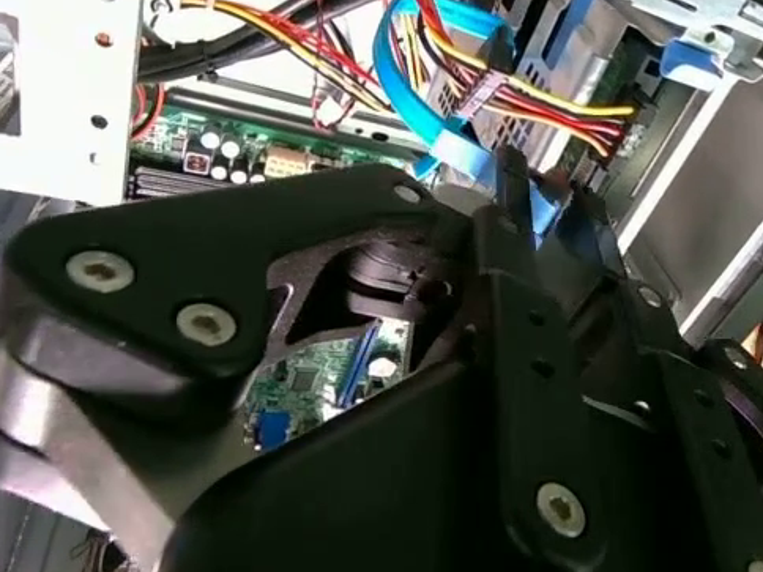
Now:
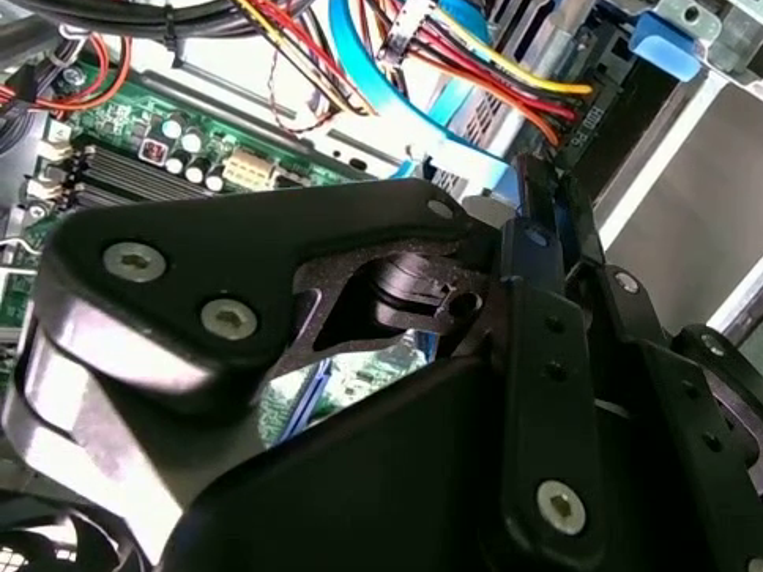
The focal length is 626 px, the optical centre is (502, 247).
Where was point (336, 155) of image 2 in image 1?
[359, 132]
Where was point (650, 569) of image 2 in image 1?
on the gripper
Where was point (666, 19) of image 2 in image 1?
[688, 43]
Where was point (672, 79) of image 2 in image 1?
[694, 88]
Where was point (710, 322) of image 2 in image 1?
[733, 263]
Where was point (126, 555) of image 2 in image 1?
hidden
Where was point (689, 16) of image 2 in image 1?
[708, 39]
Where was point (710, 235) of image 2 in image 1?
[716, 173]
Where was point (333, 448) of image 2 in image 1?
on the gripper
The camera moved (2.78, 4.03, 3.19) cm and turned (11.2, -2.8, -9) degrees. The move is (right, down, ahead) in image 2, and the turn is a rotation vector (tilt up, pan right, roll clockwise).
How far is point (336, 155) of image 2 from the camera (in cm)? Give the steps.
Same point in image 1: (359, 132)
Lens distortion: small
Corrected for the turn = (359, 132) rotated by (-11.2, 2.8, 9) degrees = (403, 238)
Disparity in y = 238 - 155 = 83 px
Pixels from centre = 238 - 247 = -9 px
Depth = (focal length * move down - pixels from centre * move ahead) / disparity = (626 * 4.03 - (-9) * 3.19) / 83 = (2522.78 - (-28.71)) / 83 = 2551.49 / 83 = 30.7 cm
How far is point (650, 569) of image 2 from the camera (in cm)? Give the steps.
Same point in image 1: it moves with the camera, so can't triangulate
Estimated depth ~ 7.1 cm
